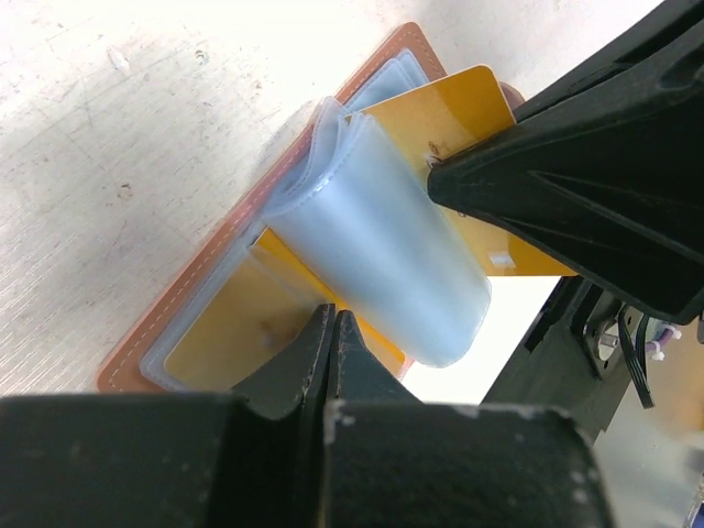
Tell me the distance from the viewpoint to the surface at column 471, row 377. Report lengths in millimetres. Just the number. 222
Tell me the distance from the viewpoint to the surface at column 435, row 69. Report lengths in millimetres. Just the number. 167
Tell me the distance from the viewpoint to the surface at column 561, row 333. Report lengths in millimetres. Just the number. 274
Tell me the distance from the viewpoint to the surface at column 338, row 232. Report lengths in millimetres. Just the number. 132
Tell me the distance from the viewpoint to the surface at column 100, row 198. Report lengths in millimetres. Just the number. 111
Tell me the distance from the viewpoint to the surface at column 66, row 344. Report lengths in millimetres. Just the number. 112
